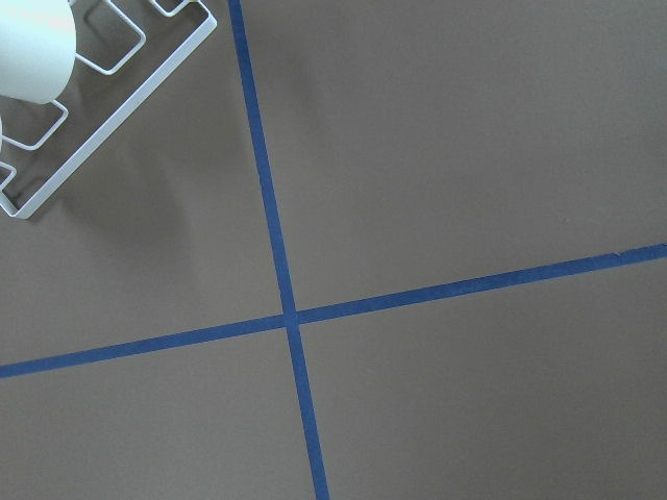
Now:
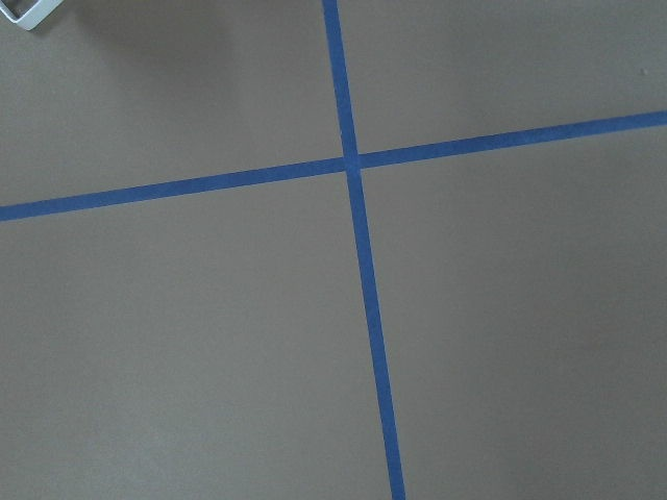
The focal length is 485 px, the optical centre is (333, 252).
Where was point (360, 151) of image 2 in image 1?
[297, 309]
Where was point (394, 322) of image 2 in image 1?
[338, 472]
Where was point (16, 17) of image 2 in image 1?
[16, 209]
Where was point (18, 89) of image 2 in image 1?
[16, 267]
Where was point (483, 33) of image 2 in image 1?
[403, 197]
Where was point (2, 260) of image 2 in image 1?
[0, 413]
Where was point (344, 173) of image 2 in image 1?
[284, 328]
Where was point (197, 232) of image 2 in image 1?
[157, 386]
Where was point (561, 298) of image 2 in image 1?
[504, 448]
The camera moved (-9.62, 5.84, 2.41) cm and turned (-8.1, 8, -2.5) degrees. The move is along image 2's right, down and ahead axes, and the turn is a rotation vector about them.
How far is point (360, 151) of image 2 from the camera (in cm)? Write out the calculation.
Same point in image 1: (297, 309)
Lens distortion: small
Corrected for the turn = (297, 309) rotated by (8.1, -8, 2.5) degrees = (227, 237)
Shift in x = 227 - 360 = -133 px
Pixels from centre = 227 - 333 = -106 px
Depth = (focal length * move right - pixels from centre * move ahead) / shift = (485 * (-9.62) - (-106) * 2.41) / (-133) = (-4665.7 - (-255.46)) / (-133) = -4410.24 / (-133) = 33.2 cm
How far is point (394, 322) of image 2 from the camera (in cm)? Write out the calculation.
Same point in image 1: (338, 472)
Lens distortion: small
Corrected for the turn = (338, 472) rotated by (8.1, -8, 2.5) degrees = (264, 394)
Shift in x = 264 - 394 = -130 px
Pixels from centre = 264 - 333 = -69 px
Depth = (focal length * move right - pixels from centre * move ahead) / shift = (485 * (-9.62) - (-69) * 2.41) / (-130) = (-4665.7 - (-166.29)) / (-130) = -4499.41 / (-130) = 34.6 cm
